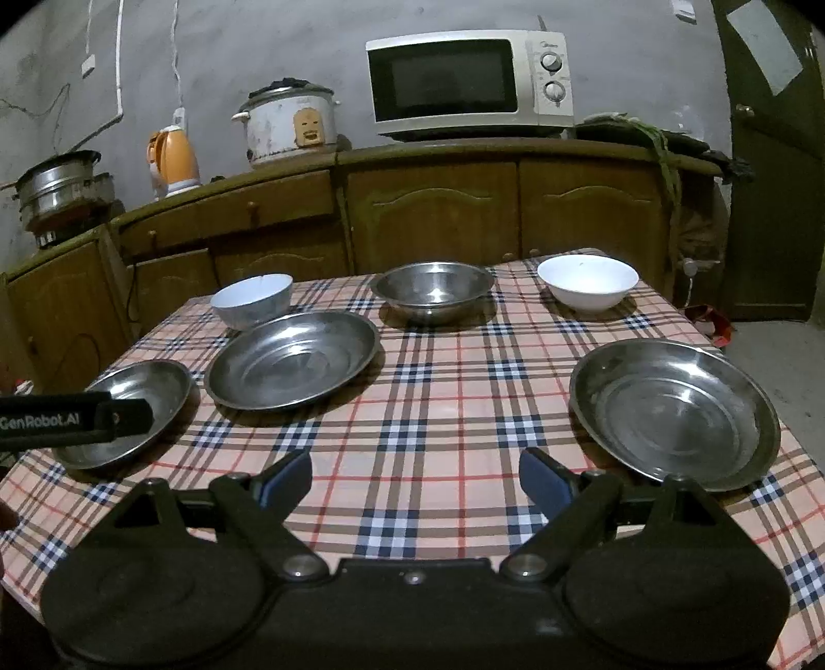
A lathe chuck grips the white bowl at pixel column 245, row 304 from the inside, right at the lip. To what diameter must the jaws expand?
11.9 centimeters
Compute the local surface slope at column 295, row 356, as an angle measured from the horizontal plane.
5 degrees
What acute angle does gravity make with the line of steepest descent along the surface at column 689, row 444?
88 degrees
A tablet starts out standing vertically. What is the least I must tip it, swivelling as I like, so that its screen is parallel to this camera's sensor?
27 degrees
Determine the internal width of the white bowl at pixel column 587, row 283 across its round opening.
13.4 centimeters
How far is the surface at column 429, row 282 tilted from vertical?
42 degrees
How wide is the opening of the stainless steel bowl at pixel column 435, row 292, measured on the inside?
14.5 centimeters
